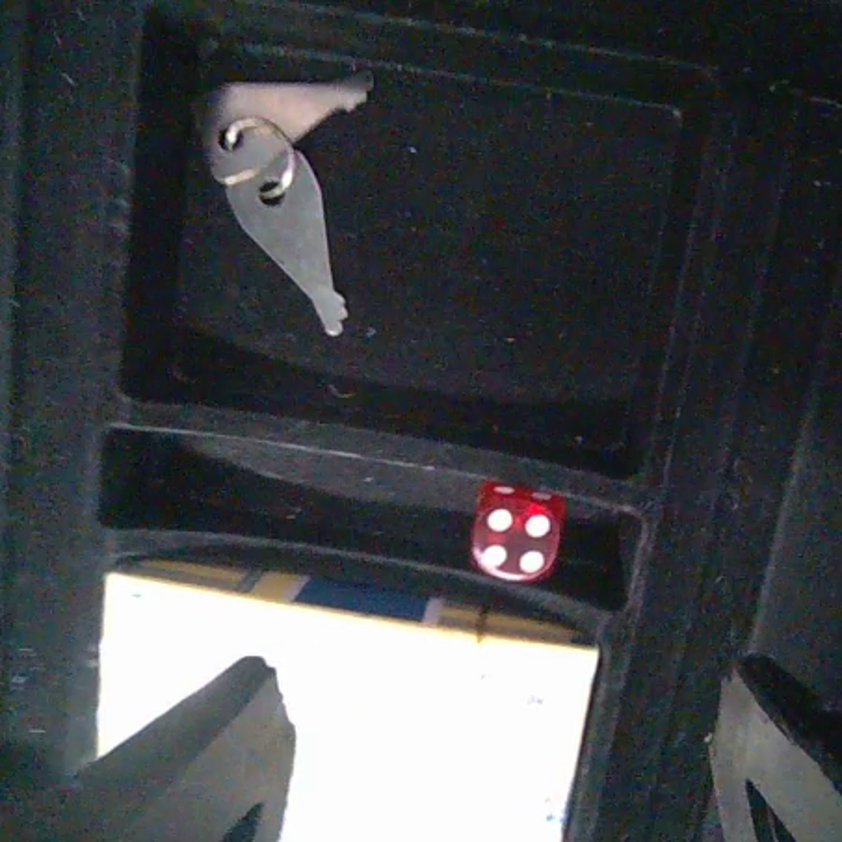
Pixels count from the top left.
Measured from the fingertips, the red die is two inches away.
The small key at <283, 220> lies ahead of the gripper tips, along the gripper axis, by three inches.
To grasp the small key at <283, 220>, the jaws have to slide left.
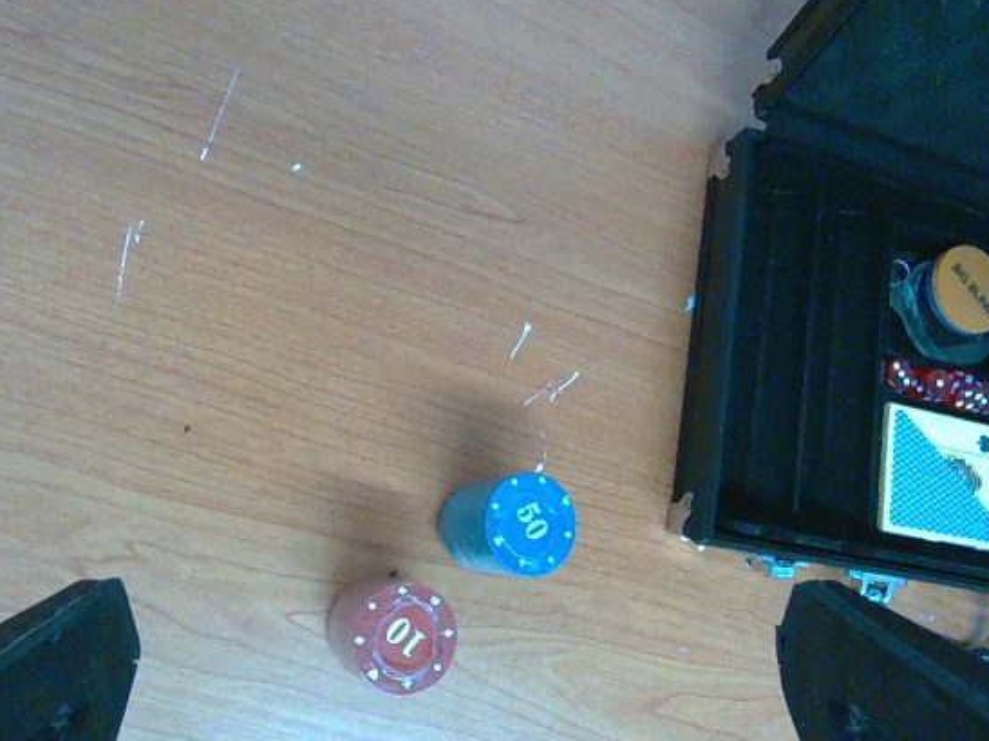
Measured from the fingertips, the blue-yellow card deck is fourteen inches away.
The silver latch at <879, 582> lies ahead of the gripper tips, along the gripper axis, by eight inches.
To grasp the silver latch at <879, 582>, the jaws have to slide right.
